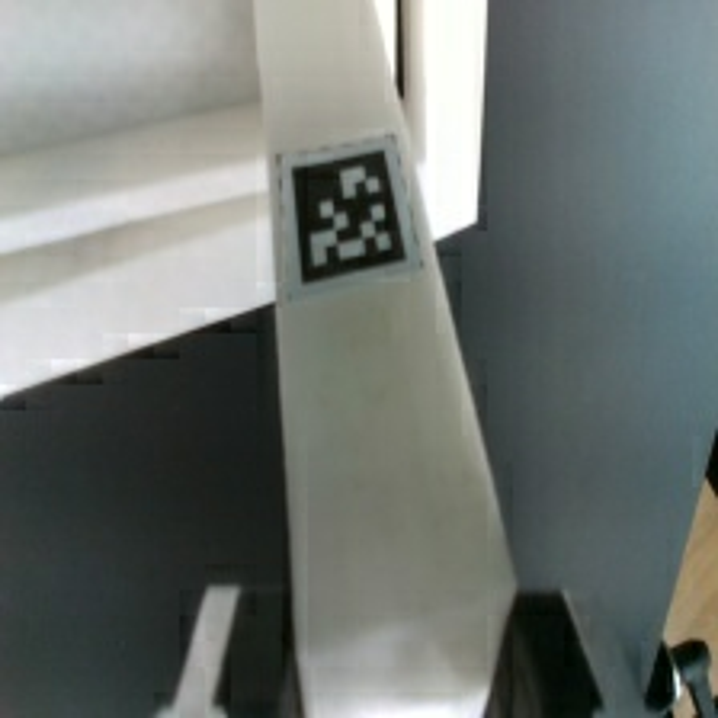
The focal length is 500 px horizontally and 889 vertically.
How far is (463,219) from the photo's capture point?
0.19m

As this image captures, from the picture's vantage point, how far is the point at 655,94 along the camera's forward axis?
8.66 inches

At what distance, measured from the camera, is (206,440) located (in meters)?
0.24

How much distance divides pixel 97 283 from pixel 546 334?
20.2 centimetres

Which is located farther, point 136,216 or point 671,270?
point 671,270

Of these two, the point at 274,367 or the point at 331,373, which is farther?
the point at 274,367

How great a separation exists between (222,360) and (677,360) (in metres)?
0.25

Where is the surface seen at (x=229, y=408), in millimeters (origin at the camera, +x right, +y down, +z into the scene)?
(-62, 14, 234)

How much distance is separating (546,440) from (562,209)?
86mm

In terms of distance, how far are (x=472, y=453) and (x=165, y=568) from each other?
0.23 meters

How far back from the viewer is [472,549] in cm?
7.4

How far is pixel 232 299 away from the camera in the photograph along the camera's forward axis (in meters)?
0.18

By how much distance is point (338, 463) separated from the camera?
7.9cm

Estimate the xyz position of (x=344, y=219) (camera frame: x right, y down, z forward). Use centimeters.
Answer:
(-0.4, -1.5, 9.8)

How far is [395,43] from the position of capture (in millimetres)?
174

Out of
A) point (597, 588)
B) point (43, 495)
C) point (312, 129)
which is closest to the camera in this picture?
point (312, 129)

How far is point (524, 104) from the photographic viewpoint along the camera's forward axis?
0.687 ft

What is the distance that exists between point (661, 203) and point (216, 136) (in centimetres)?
20.4

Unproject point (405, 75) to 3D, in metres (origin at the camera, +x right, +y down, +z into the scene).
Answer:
(0.014, -0.055, 0.177)

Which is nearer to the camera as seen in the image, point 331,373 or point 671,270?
point 331,373

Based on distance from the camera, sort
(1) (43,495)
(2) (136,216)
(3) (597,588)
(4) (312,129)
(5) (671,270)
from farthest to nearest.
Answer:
(3) (597,588) → (5) (671,270) → (1) (43,495) → (2) (136,216) → (4) (312,129)

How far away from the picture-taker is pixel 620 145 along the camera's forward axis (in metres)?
0.23

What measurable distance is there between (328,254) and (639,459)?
28.2 cm
